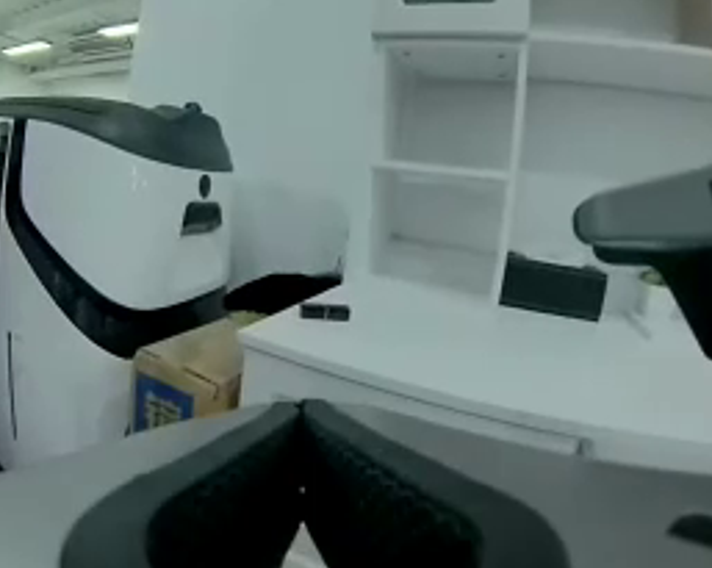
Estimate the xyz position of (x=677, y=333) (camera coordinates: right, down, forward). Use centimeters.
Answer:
(62.3, 11.6, 73.7)

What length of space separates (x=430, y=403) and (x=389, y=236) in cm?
61.1

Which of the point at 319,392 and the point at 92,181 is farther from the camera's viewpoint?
the point at 92,181

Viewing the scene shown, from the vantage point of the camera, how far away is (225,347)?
2.071ft

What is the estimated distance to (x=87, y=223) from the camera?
64.5 centimetres

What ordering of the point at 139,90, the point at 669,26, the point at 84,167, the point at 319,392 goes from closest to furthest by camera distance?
1. the point at 319,392
2. the point at 84,167
3. the point at 669,26
4. the point at 139,90

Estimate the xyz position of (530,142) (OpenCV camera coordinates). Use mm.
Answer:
(410, -314, 905)

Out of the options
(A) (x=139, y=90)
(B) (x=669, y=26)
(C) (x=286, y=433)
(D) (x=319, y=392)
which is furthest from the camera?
(A) (x=139, y=90)

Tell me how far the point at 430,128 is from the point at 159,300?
72.8 centimetres

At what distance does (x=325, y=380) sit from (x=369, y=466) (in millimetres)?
404

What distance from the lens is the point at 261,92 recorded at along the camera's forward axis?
1097 mm

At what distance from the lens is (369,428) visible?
0.099 m

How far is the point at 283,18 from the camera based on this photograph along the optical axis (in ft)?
3.378

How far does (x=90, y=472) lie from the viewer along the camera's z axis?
0.072 meters

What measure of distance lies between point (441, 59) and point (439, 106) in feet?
0.554

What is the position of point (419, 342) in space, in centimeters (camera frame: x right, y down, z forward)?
(8.6, 7.9, 57.1)

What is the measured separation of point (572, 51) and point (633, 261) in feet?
2.263

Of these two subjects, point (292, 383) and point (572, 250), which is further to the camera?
point (572, 250)

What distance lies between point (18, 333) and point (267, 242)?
2.250 feet

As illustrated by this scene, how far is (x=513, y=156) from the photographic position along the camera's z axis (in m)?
0.700

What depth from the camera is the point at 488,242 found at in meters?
0.964

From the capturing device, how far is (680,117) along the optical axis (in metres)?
0.787

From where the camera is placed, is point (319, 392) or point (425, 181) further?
point (425, 181)
